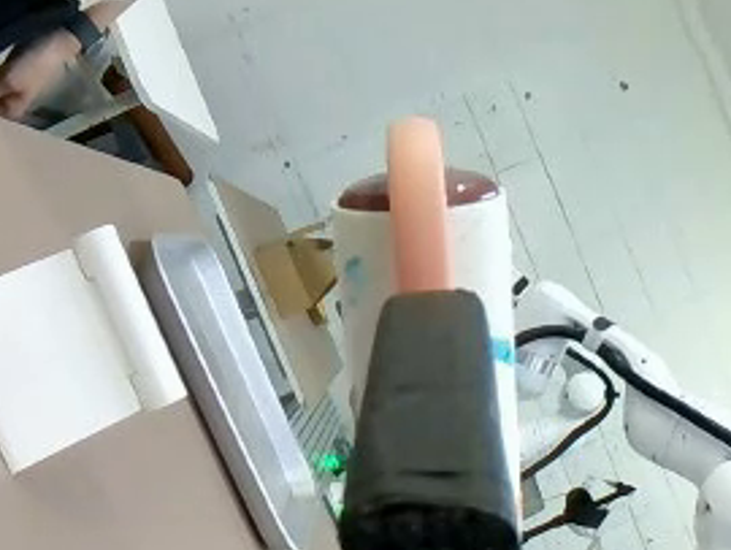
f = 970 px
Of the surface at column 150, row 23 and the surface at column 198, row 253, which is a longer way from the camera? -> the surface at column 150, row 23
What's the straight distance from the surface at column 198, row 253 over to the surface at column 521, row 107? -> 2.97 m
Distance of the surface at column 513, row 41 from the lens? -> 3.99 m
Work out whether the surface at column 280, row 47 or the surface at column 174, row 115 is the more distant one. -> the surface at column 280, row 47
Tell me the distance between the surface at column 664, row 23 and the surface at column 280, row 47. -> 1.62 m
